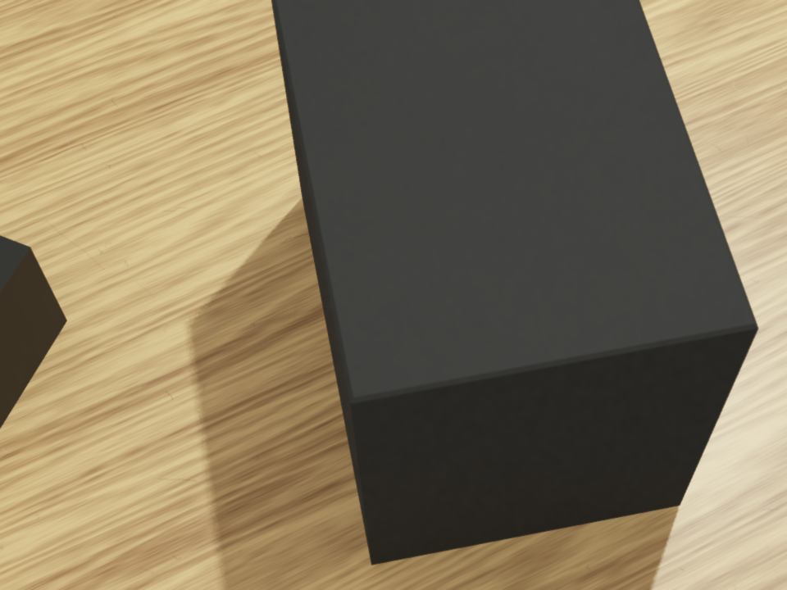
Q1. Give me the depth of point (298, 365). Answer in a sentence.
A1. The depth is 37.0 centimeters.

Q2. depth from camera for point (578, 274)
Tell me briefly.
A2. About 26.8 centimeters.

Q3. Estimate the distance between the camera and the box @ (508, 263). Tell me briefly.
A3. 26.9 centimeters or so.

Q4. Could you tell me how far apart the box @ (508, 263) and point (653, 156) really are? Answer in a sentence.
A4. I'd say 3.9 centimeters.

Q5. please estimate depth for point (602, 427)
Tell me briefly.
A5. About 29.1 centimeters from the camera.

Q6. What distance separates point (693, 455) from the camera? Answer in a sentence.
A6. It's 31.6 centimeters away.

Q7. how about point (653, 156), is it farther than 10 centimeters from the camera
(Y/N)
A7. Y.

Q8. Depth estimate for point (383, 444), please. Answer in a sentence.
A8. That's 27.6 centimeters.

